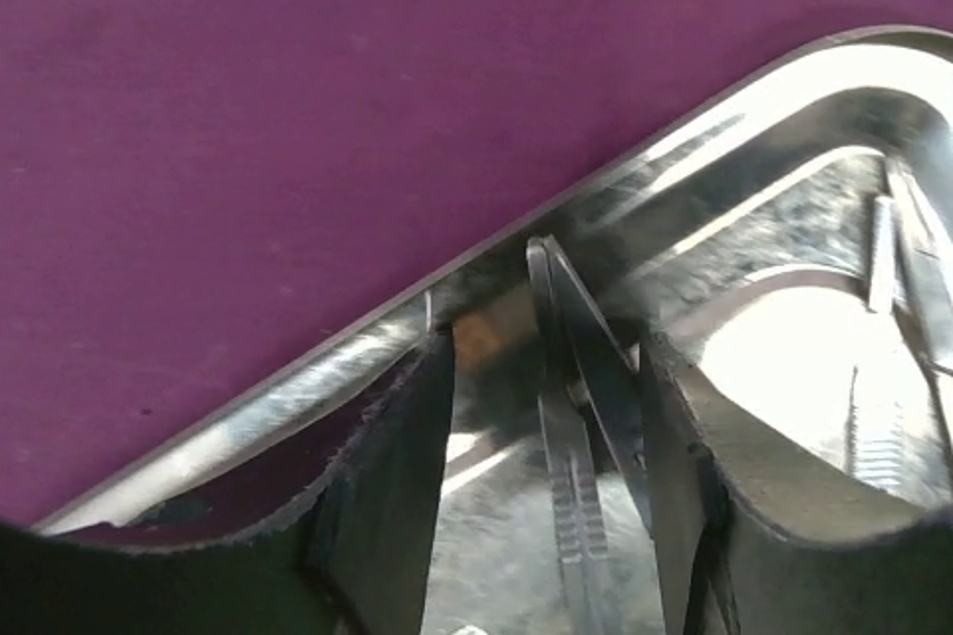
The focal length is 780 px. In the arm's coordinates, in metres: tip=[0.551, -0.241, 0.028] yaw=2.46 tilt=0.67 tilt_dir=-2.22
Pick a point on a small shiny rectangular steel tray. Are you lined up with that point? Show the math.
Small shiny rectangular steel tray: pixel (725, 237)
Spot straight below the gripper: (548, 337)
Gap right in the picture ≈ 0.033 m
Gap up in the picture ≈ 0.021 m
Picture right, in the arm's axes = (cos(yaw), sin(yaw)) = (cos(2.46), sin(2.46)) = (-0.777, 0.630)
Picture up, in the arm's axes = (-sin(yaw), cos(yaw)) = (-0.630, -0.777)
Move = gap right · picture right + gap up · picture up = 0.033 · (-0.777, 0.630) + 0.021 · (-0.630, -0.777) = (-0.039, 0.004) m
New position = tip + move = (0.551, -0.241) + (-0.039, 0.004) = (0.512, -0.237) m
Length of the move = √((-0.039)² + 0.004²) = 0.039 m
Lined up (within 0.02 m)? 0.039 ≥ 0.02, so no
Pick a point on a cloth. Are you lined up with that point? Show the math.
Cloth: pixel (302, 4)
Spot straight below the gripper: (548, 337)
Gap right in the picture ≈ -0.045 m
Gap up in the picture ≈ 0.063 m
Picture right, in the arm's axes = (cos(yaw), sin(yaw)) = (cos(2.46), sin(2.46)) = (-0.777, 0.630)
Picture up, in the arm's axes = (-sin(yaw), cos(yaw)) = (-0.630, -0.777)
Move = gap right · picture right + gap up · picture up = -0.045 · (-0.777, 0.630) + 0.063 · (-0.630, -0.777) = (-0.005, -0.077) m
New position = tip + move = (0.551, -0.241) + (-0.005, -0.077) = (0.546, -0.318) m
Length of the move = √((-0.005)² + (-0.077)²) = 0.077 m
Lined up (within 0.02 m)? 0.077 ≥ 0.02, so no
